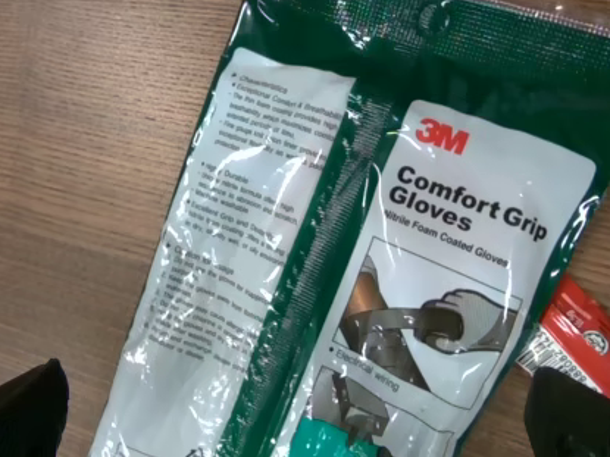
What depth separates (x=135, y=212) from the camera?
19.6cm

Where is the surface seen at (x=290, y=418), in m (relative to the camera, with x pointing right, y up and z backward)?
(-0.005, -0.066, -0.166)

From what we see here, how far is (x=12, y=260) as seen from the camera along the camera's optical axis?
211 mm

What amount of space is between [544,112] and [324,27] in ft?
0.259

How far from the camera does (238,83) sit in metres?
0.174

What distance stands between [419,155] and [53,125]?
0.510ft

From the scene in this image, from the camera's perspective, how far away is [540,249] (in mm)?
148

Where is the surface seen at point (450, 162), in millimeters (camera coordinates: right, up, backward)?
(46, 21, -150)

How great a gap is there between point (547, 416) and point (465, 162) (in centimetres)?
8.2

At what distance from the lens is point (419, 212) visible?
0.152 m

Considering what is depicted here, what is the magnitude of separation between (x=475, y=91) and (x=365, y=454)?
0.404 ft

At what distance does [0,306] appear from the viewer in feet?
0.701

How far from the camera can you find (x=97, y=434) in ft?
0.632

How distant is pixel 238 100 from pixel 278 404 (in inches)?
4.31

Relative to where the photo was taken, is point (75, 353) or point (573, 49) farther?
point (75, 353)

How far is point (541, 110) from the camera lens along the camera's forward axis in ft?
0.492

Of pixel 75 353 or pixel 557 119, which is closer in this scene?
pixel 557 119

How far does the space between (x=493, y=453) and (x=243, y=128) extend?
0.145 meters

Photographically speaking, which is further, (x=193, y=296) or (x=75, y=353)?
(x=75, y=353)

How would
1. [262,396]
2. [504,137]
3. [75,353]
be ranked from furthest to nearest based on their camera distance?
[75,353]
[262,396]
[504,137]

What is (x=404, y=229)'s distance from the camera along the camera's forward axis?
153 millimetres

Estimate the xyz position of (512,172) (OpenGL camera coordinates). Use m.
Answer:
(0.064, 0.017, -0.147)

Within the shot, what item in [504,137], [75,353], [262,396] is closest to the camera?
[504,137]
